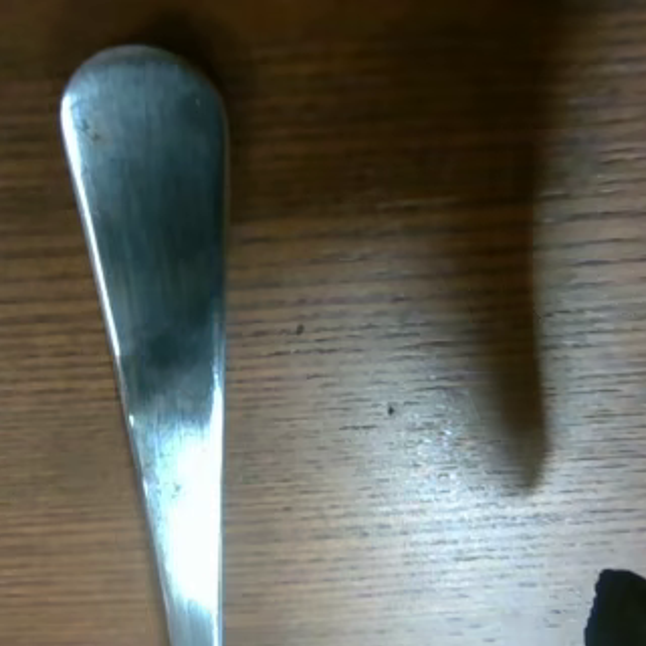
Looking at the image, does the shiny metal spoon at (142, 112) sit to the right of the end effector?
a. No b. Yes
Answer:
a.
